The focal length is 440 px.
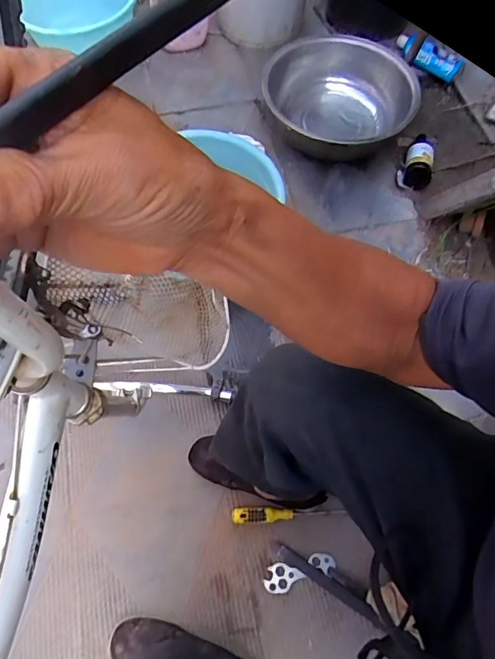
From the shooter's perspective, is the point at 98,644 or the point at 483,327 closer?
the point at 483,327

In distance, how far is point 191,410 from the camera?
864 mm

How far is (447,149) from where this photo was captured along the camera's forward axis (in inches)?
42.75

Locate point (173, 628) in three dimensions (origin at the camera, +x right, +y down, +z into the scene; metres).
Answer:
(-0.121, 0.489, 0.721)

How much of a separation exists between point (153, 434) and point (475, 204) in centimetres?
78.2

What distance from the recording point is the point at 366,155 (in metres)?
1.074

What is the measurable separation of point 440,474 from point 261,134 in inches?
38.03

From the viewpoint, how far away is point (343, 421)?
1.278 ft

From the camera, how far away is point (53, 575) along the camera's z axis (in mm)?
771

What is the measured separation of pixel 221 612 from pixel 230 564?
0.239ft

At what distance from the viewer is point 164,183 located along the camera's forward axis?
0.528 ft

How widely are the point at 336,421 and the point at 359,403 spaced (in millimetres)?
26

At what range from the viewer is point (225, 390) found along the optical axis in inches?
35.13

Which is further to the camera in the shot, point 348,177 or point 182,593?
point 348,177

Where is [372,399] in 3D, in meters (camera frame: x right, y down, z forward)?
(0.111, 0.063, 0.393)

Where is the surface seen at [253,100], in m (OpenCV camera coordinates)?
(0.015, -0.614, 1.185)

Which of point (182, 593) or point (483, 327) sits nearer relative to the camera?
point (483, 327)

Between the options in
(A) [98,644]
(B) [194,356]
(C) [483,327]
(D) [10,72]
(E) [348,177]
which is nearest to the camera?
(D) [10,72]

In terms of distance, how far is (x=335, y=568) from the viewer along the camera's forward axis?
2.490ft

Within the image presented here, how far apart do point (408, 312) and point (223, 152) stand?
2.766 ft

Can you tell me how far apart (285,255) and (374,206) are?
3.018 feet

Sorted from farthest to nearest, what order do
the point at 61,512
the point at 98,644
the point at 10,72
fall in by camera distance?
the point at 61,512 → the point at 98,644 → the point at 10,72

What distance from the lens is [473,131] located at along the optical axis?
1.094 metres
